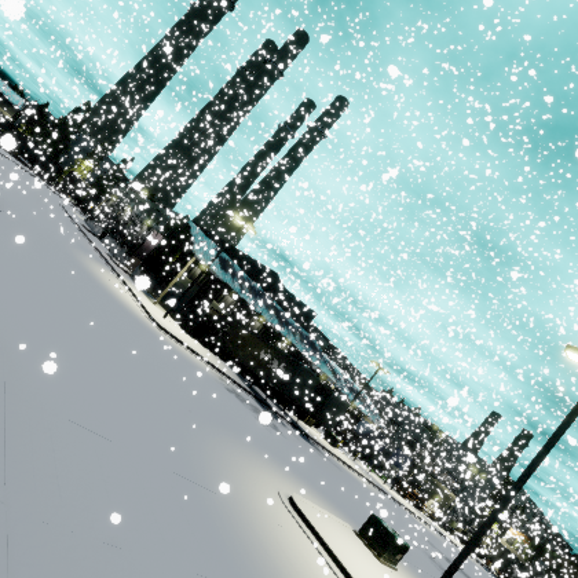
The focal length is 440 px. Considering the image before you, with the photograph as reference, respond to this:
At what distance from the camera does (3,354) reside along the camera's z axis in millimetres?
8247

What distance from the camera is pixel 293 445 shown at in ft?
95.4

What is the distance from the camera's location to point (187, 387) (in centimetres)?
1942

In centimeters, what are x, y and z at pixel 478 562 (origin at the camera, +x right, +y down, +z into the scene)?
(2657, 3932, 6765)

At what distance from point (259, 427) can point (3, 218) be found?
17.6m

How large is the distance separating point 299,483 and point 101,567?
1548cm

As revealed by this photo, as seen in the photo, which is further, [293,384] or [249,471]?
[293,384]

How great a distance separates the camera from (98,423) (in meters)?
9.17

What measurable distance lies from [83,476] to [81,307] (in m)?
11.5

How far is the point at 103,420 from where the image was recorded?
9516 mm

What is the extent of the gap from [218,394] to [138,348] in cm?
681

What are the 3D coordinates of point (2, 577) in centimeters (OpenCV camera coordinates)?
(-294, 296, 418)

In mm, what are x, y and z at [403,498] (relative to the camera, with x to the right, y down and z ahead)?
(15331, 28988, 63474)

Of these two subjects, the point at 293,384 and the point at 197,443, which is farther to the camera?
the point at 293,384

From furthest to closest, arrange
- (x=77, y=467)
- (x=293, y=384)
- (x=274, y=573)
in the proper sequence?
(x=293, y=384) > (x=274, y=573) > (x=77, y=467)

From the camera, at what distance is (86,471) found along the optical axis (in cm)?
720

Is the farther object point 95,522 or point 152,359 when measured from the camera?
point 152,359

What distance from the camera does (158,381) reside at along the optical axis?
1631 centimetres

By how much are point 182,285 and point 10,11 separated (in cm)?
4131

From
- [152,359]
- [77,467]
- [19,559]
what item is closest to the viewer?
[19,559]

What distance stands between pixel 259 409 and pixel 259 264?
56.1 ft

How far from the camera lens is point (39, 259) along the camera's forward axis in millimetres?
18648

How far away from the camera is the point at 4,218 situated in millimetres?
20778
